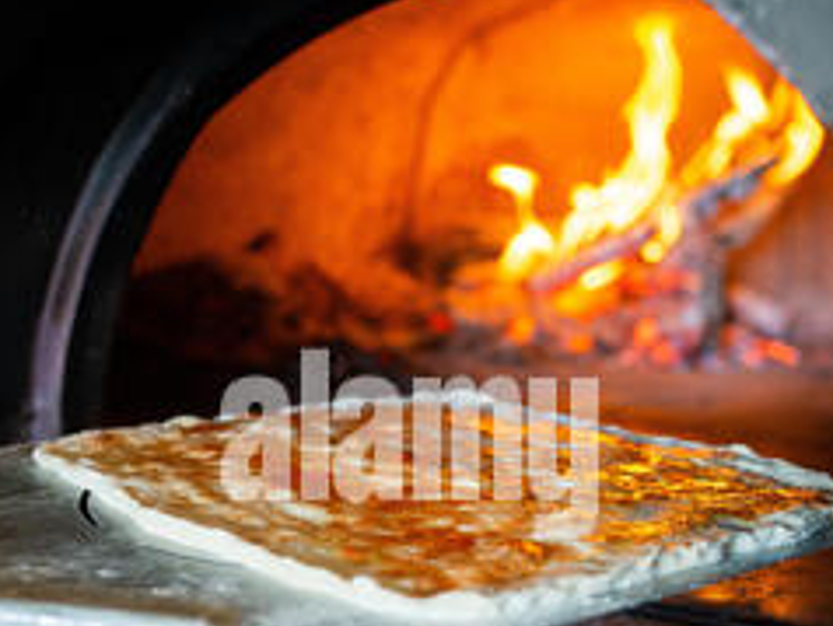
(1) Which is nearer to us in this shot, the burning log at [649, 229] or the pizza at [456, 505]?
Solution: The pizza
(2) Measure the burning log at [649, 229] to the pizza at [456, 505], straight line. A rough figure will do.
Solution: ~58 centimeters
